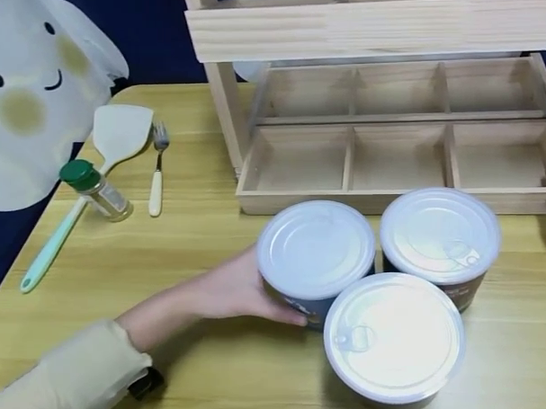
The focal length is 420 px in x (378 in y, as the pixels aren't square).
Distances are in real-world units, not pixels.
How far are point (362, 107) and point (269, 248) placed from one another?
38.7 cm

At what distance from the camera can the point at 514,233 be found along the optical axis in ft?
1.499

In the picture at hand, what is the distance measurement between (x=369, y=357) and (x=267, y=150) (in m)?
0.385

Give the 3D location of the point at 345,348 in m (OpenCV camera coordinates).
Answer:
(0.054, 0.120, 0.312)

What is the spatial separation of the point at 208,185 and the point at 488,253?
400mm

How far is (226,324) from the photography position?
465 mm

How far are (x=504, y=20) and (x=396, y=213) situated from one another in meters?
0.208

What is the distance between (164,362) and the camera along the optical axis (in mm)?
466

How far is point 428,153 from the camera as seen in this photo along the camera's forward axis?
21.72 inches

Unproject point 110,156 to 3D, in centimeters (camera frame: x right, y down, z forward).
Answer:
(-23.5, -7.9, 67.4)

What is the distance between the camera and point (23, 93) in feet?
2.074

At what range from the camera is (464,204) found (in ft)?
1.156

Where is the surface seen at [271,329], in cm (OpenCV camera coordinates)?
(0.0, 14.7, 45.1)

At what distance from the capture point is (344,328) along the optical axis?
1.046 feet

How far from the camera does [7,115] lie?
60.9 cm

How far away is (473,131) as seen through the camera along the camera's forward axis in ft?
1.746
